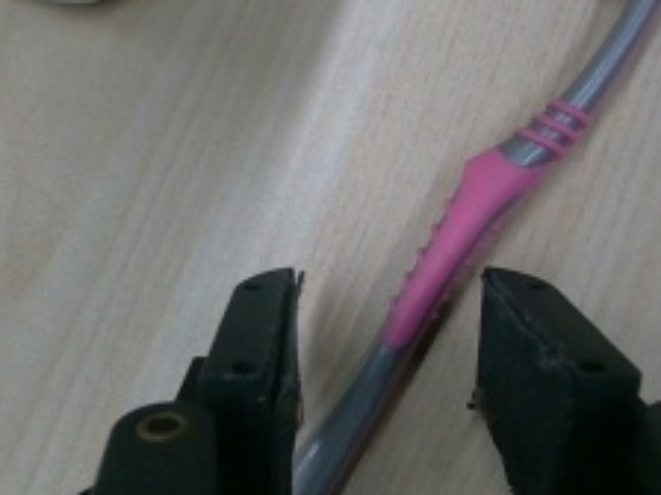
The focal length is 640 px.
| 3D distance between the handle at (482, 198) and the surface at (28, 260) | 9.2cm |
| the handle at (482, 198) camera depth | 11.4cm |
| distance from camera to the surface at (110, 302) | 12.8cm |
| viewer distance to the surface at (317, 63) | 12.7cm |
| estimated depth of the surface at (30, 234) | 13.3cm |
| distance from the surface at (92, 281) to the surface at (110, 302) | 0.6cm |
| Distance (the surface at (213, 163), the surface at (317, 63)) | 2.8cm |
